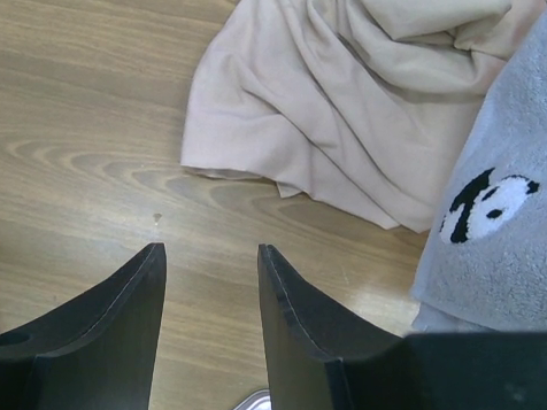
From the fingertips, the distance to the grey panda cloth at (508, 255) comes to 124 mm.
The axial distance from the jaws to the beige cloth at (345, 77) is 211 mm.
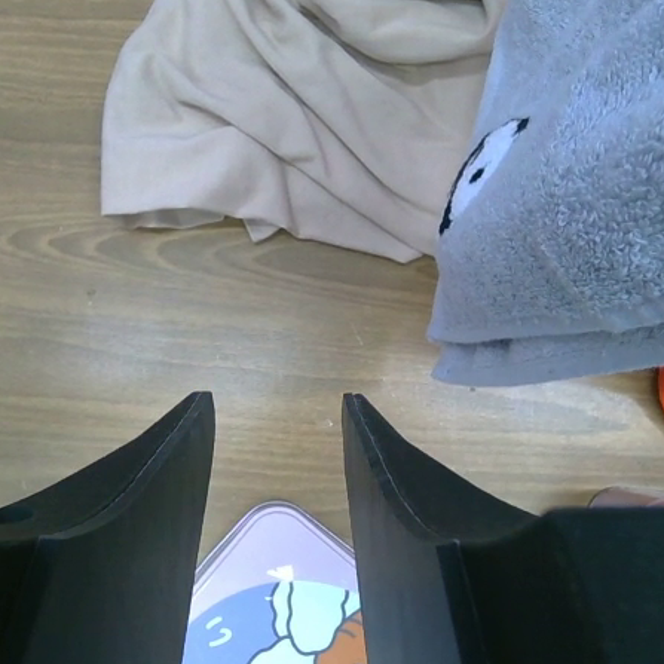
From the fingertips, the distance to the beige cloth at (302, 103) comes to 233 mm.
